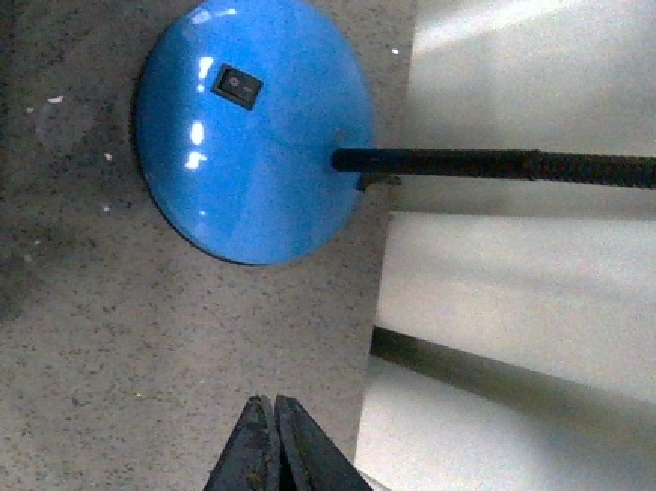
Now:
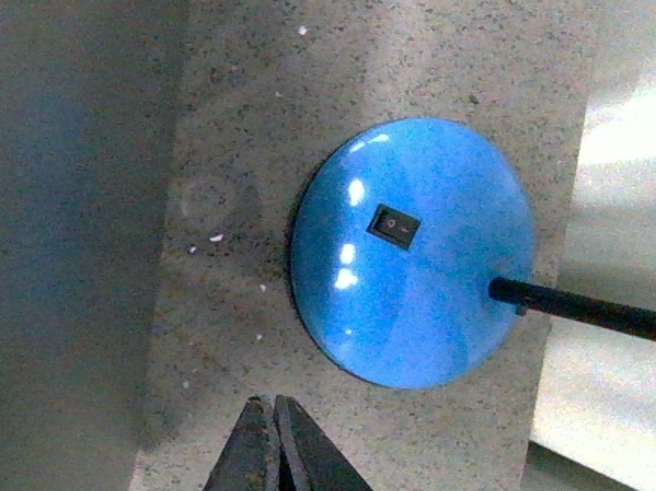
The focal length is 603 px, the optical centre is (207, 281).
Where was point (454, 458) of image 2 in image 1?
[306, 338]
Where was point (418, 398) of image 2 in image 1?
[270, 277]
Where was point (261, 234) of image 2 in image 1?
[104, 98]
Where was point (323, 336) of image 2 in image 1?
[172, 206]
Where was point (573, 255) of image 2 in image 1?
[410, 143]
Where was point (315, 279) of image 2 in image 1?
[162, 144]
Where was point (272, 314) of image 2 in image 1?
[119, 184]
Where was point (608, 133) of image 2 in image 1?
[437, 23]
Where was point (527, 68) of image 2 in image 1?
out of view
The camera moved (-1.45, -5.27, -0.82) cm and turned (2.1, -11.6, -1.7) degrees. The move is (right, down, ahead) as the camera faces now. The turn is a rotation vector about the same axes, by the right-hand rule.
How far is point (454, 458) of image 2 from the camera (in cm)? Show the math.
Match in image 1: (306, 338)
Lens distortion: small
With the camera's turn undone = (306, 338) rotated by (-2.1, 11.6, 1.7) degrees = (436, 369)
Parallax in y = 369 - 458 = -89 px
Pixels from centre = 369 - 281 = 88 px
Depth = (focal length * move down - pixels from centre * move ahead) / parallax = (603 * (-5.27) - 88 * (-0.82)) / (-89) = (-3177.81 - (-72.16)) / (-89) = -3105.65 / (-89) = 34.9 cm
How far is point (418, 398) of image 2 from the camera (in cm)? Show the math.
Match in image 1: (270, 277)
Lens distortion: small
With the camera's turn undone = (270, 277) rotated by (-2.1, 11.6, 1.7) degrees = (398, 303)
Parallax in y = 303 - 398 = -95 px
Pixels from centre = 303 - 281 = 22 px
Depth = (focal length * move down - pixels from centre * move ahead) / parallax = (603 * (-5.27) - 22 * (-0.82)) / (-95) = (-3177.81 - (-18.04)) / (-95) = -3159.77 / (-95) = 33.3 cm
